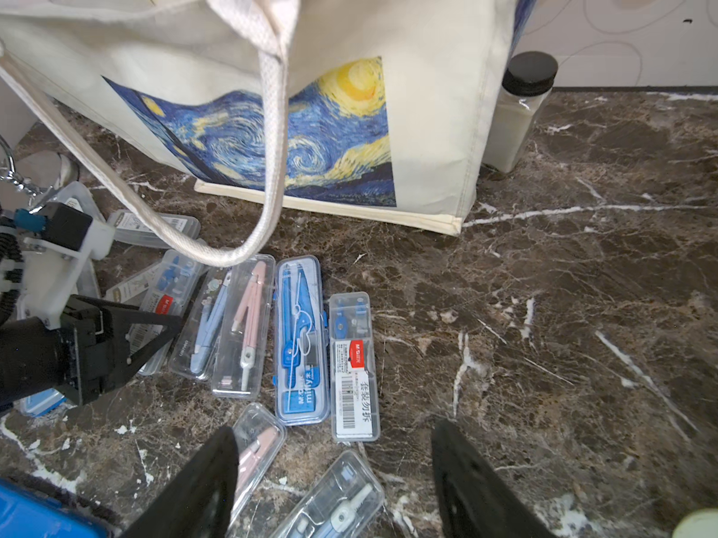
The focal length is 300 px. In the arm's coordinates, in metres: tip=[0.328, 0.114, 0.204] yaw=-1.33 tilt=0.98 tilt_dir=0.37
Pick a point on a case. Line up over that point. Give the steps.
Case: pixel (303, 406)
Where the gripper would land: (371, 442)
Gap right in the picture: about -0.060 m
Gap up in the picture: about 0.026 m
Picture right, in the arm's axes = (cos(yaw), sin(yaw)) = (cos(-1.33), sin(-1.33)) = (0.238, -0.971)
Picture up, in the arm's axes = (-sin(yaw), cos(yaw)) = (0.971, 0.238)
Move = gap right * picture right + gap up * picture up = -0.060 * (0.238, -0.971) + 0.026 * (0.971, 0.238) = (0.011, 0.064) m
New position = tip + move = (0.328, 0.114) + (0.011, 0.064) = (0.339, 0.178) m
Length of the move = sqrt(0.011^2 + 0.064^2) = 0.065 m
Lined up before moving (within 0.02 m)? 0.065 >= 0.02, so no
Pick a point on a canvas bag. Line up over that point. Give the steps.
Canvas bag: pixel (371, 127)
Where the gripper would land: (371, 442)
Gap right in the picture: about 0.018 m
Gap up in the picture: about 0.184 m
Picture right, in the arm's axes = (cos(yaw), sin(yaw)) = (cos(-1.33), sin(-1.33)) = (0.238, -0.971)
Picture up, in the arm's axes = (-sin(yaw), cos(yaw)) = (0.971, 0.238)
Move = gap right * picture right + gap up * picture up = 0.018 * (0.238, -0.971) + 0.184 * (0.971, 0.238) = (0.183, 0.026) m
New position = tip + move = (0.328, 0.114) + (0.183, 0.026) = (0.511, 0.140) m
Length of the move = sqrt(0.183^2 + 0.026^2) = 0.185 m
Lined up before moving (within 0.02 m)? 0.185 >= 0.02, so no
